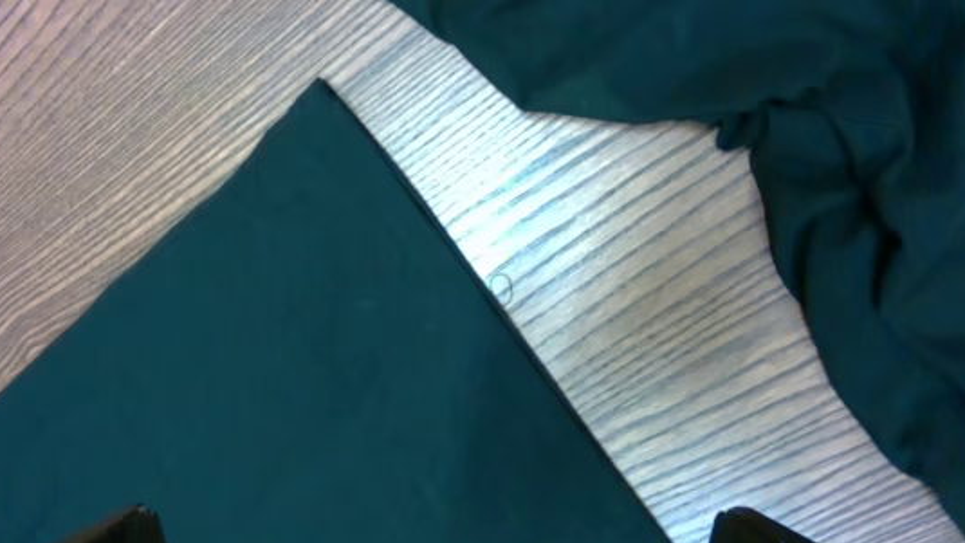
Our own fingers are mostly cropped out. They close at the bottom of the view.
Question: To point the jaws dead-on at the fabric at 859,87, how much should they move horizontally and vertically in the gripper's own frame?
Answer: The alignment correction needed for the fabric at 859,87 in gripper coordinates is 15.9 centimetres to the right and 6.1 centimetres up.

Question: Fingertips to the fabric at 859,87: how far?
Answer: The distance from the fingertips to the fabric at 859,87 is 23.7 centimetres.

